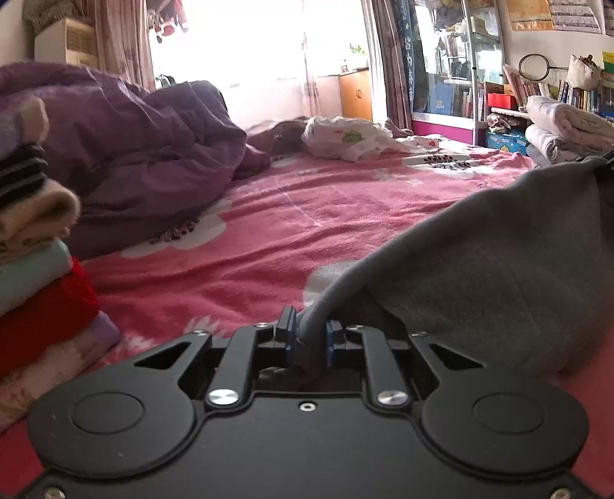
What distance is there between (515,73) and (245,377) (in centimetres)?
194.3

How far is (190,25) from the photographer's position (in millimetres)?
2262

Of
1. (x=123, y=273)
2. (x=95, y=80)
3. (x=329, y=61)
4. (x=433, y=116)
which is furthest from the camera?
(x=329, y=61)

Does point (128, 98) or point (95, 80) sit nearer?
point (128, 98)

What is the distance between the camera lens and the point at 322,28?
2.70 m

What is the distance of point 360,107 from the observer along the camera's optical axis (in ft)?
9.50

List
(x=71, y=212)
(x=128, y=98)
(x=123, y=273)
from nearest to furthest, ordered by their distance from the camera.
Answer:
(x=71, y=212) → (x=123, y=273) → (x=128, y=98)

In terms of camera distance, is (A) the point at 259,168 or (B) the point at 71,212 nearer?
(B) the point at 71,212

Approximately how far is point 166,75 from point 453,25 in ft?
8.23

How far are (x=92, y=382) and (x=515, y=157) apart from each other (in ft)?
2.84

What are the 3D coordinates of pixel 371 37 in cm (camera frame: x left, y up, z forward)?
(-50.4, 166.1, 177.4)

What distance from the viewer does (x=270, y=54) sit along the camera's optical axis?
2.76 meters

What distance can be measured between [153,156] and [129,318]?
0.32 meters

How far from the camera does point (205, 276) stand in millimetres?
296

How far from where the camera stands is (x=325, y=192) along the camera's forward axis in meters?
0.47

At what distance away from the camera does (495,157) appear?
0.63 metres

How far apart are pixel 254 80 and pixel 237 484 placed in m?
3.49

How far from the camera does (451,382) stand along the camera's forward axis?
62 millimetres

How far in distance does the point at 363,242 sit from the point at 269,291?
0.12 meters

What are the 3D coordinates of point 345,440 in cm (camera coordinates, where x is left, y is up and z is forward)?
(-0.8, -3.9, 4.8)

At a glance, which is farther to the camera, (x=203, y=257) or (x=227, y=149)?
(x=227, y=149)

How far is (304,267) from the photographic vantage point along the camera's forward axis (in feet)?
0.90

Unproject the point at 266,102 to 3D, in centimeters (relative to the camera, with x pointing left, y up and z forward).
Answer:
(49.3, 168.9, 300.9)
